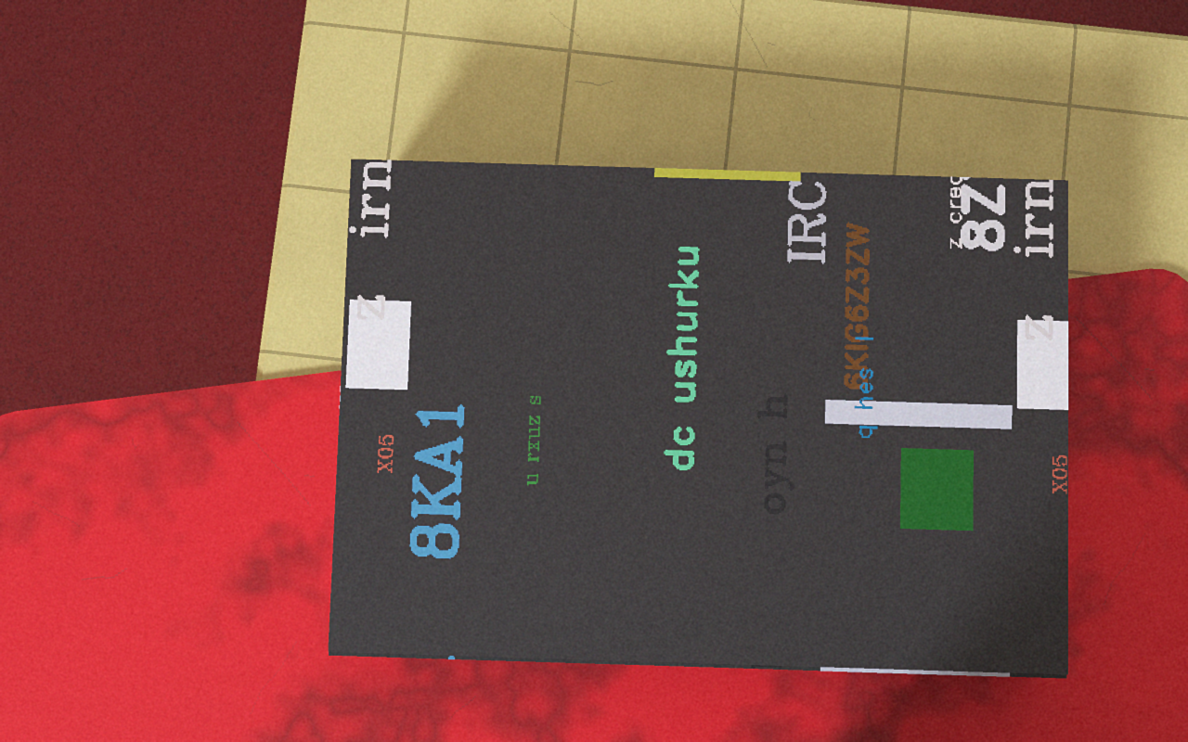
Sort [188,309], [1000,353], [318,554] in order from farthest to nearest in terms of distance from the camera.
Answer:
[188,309], [318,554], [1000,353]

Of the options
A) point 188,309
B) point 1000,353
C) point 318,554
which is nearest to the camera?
point 1000,353

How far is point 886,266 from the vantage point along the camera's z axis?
1.347 feet

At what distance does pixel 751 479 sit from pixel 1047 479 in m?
0.07

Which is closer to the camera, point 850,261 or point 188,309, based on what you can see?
point 850,261

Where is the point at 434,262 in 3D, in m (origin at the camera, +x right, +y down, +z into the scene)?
(-0.040, -0.028, 0.411)

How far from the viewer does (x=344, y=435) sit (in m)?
0.41

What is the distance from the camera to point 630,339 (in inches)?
16.09

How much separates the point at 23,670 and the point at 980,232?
0.910 ft

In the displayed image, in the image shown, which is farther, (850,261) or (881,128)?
(881,128)

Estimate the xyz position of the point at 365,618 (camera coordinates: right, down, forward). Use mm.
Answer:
(-57, 62, 402)

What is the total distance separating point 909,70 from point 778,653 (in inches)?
6.61

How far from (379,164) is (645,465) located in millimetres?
103

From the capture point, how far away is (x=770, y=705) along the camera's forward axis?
16.99 inches

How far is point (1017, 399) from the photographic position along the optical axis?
1.335ft

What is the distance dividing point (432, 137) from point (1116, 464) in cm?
20.8

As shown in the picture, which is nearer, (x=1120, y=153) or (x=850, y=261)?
(x=850, y=261)

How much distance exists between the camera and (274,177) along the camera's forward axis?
1.16 m

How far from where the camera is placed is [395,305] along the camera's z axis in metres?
0.41

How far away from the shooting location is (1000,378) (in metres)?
0.41

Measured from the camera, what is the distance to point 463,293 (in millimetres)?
410

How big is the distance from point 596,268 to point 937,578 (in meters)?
0.12

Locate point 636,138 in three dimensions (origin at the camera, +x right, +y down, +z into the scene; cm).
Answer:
(1.2, -6.5, 44.9)
